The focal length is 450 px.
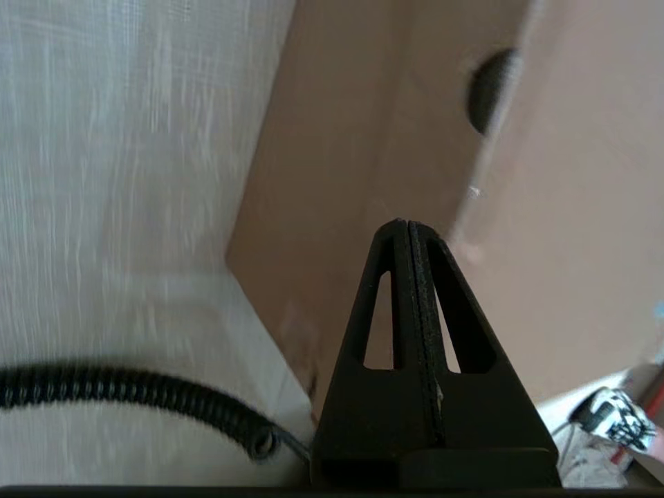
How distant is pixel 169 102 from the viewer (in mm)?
241

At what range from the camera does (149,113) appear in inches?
9.42

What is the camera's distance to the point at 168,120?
0.804 ft

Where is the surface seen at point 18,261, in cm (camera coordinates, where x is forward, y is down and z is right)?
(24.9, 0.7, -16.5)

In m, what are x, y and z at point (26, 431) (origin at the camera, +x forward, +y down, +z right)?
(0.304, 0.119, -0.198)

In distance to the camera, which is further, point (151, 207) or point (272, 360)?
point (272, 360)

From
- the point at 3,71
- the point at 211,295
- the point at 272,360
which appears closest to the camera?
the point at 3,71

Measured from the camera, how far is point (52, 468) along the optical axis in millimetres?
330

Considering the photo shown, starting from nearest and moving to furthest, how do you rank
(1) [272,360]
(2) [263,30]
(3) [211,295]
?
1. (2) [263,30]
2. (3) [211,295]
3. (1) [272,360]

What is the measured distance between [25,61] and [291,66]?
0.388 ft

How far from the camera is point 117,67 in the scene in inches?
8.74

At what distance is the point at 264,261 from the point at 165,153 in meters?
0.079

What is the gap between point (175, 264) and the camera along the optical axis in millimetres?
296

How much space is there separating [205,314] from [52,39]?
0.188m

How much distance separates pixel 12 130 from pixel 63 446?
8.85 inches

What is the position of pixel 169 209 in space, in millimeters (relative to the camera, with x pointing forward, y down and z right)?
(273, -23, -96)

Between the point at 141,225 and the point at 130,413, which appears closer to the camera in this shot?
the point at 141,225

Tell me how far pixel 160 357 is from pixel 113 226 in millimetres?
110

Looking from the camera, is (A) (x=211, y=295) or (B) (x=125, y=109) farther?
(A) (x=211, y=295)

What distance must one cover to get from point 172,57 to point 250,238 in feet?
0.344

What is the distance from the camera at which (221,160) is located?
27.0cm

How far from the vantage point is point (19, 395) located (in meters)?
0.268

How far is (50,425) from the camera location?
0.311 meters
